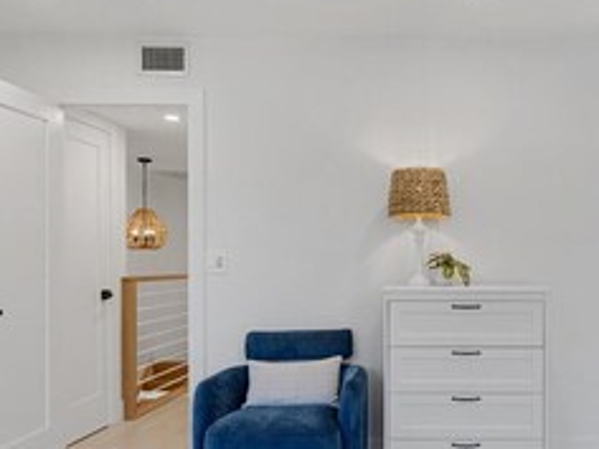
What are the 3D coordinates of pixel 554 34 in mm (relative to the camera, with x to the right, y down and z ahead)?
(1434, -1060, 3549)

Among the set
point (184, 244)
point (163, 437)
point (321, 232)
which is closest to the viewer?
point (321, 232)

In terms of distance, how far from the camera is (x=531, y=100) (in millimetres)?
3630

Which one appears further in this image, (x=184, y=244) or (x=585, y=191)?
(x=184, y=244)

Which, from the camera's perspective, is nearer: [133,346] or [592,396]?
[592,396]

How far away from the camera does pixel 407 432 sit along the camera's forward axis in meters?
3.15

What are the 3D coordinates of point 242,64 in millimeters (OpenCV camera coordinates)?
(-267, -883, 3935)

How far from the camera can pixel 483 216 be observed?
3.64m

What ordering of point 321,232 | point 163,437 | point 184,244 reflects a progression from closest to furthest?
point 321,232
point 163,437
point 184,244

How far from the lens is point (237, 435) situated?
304 centimetres

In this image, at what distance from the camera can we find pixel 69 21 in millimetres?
3925

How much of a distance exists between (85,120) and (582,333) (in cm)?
349

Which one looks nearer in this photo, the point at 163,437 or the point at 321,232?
the point at 321,232

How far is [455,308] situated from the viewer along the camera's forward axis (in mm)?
3160

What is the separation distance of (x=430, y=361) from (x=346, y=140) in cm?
136

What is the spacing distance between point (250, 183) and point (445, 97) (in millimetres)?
1203

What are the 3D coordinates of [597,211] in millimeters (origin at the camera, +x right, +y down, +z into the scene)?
(1695, -74, 3504)

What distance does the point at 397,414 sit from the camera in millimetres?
3182

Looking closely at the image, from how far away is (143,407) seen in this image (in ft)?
17.6

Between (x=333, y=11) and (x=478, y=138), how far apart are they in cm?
103

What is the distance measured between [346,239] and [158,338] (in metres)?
2.74

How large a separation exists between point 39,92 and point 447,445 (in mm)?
2969

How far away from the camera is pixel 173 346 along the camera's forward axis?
6.27 m
